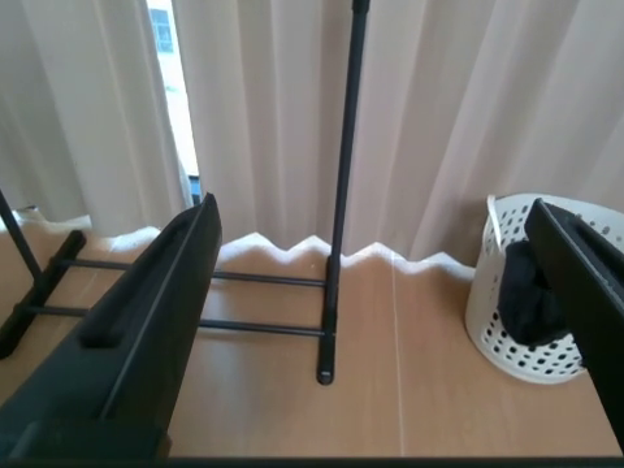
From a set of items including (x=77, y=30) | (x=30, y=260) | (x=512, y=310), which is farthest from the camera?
(x=30, y=260)

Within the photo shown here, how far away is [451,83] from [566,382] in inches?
30.52

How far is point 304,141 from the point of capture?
104.0 centimetres

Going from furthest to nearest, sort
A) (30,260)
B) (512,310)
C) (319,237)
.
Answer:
(319,237) → (30,260) → (512,310)

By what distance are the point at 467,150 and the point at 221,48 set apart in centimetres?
60.6

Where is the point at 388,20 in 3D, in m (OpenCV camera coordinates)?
(0.151, -0.424, 0.822)

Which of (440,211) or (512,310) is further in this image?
(440,211)

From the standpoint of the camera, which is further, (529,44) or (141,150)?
(141,150)

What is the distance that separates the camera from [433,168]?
1020 mm

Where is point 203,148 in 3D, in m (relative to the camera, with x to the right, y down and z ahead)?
(-0.258, -0.204, 1.029)

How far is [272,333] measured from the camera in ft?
3.53

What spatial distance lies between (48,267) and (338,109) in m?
0.88

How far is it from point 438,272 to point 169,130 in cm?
84.3

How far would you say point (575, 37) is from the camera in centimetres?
78.4

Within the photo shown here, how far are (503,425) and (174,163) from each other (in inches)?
39.59

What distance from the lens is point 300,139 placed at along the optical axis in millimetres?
1032

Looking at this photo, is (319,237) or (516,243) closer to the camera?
(516,243)

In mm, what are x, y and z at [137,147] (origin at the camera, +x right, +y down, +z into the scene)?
(-442, -220, 1101)

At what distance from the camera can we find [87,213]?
127.9 centimetres

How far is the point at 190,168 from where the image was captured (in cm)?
113.3

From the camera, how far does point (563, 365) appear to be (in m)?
0.90

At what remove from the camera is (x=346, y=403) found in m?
0.95

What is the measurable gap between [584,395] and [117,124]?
1322 millimetres
